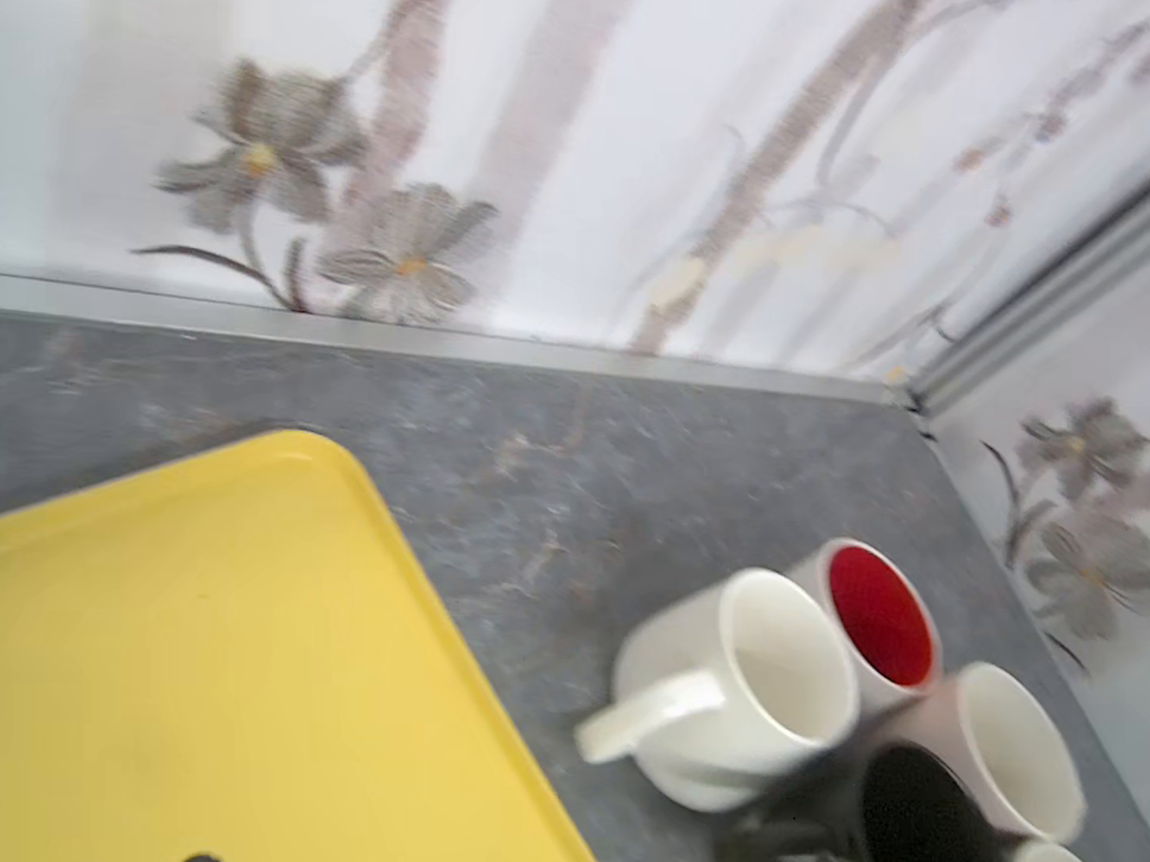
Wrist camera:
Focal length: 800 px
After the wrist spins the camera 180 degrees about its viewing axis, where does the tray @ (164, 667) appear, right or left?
right
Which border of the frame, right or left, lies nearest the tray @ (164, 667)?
left
